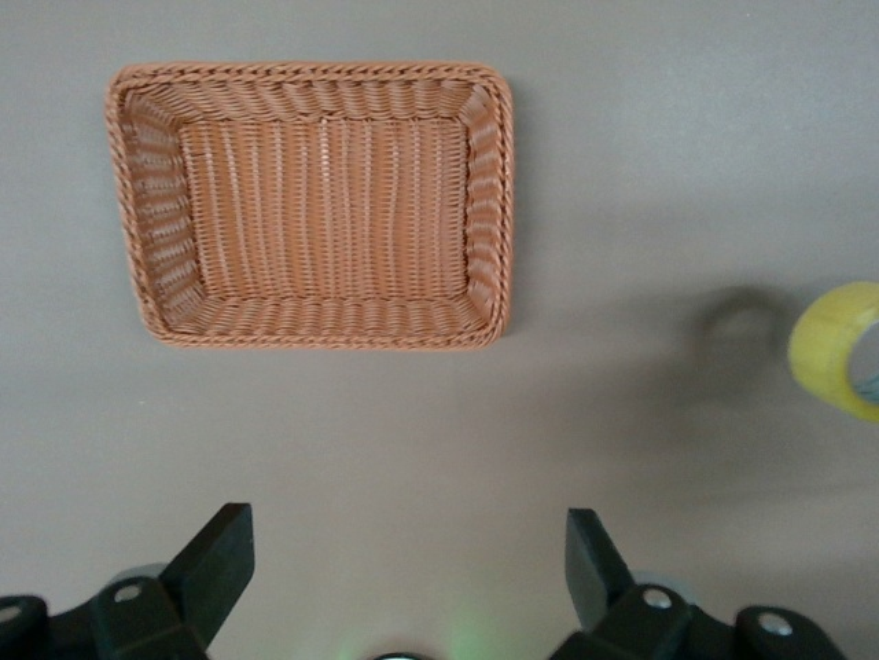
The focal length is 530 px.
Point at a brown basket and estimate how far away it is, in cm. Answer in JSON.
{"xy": [309, 205], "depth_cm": 52.1}
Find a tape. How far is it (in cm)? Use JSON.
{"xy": [826, 336], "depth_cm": 46.1}
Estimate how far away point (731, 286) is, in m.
0.539
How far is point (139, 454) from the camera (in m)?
0.600
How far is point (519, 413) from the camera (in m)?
0.580
